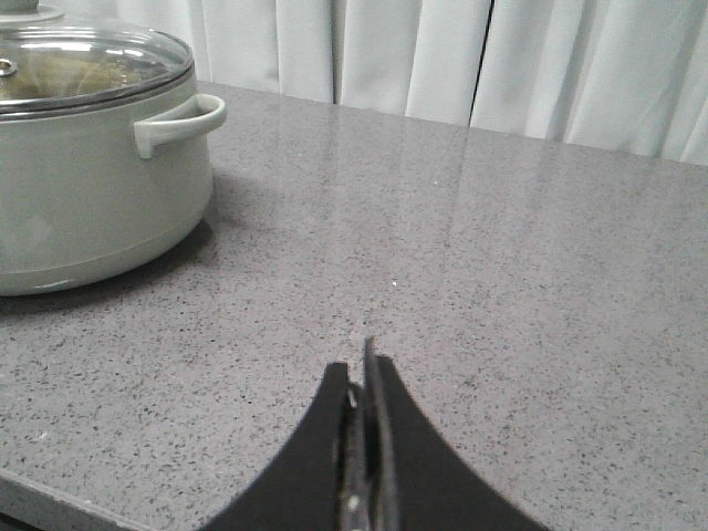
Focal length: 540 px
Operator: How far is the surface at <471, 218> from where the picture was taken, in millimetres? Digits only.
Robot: 524
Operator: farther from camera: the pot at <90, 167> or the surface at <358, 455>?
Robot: pot at <90, 167>
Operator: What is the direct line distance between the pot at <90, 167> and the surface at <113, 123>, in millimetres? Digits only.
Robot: 31
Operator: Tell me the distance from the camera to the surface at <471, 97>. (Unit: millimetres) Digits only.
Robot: 727
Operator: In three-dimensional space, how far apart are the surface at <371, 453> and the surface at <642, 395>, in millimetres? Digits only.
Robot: 308
